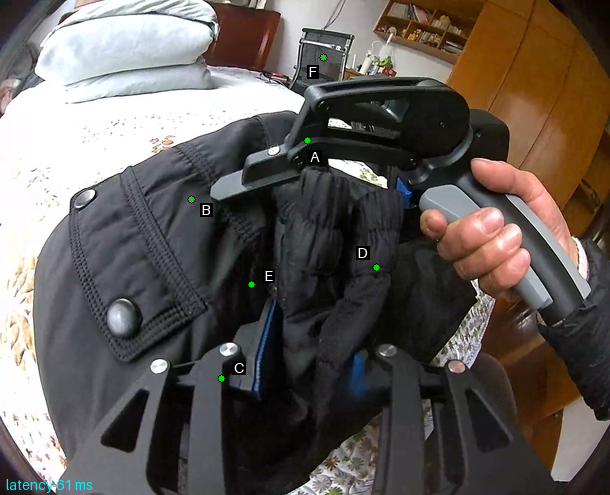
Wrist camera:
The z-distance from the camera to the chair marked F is 100.1 centimeters.
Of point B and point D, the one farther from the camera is point B.
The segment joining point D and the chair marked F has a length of 144.7 centimeters.
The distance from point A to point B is 8.5 centimeters.
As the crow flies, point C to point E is 7.2 centimeters.
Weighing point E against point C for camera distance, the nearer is point C.
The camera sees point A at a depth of 9.2 centimeters.
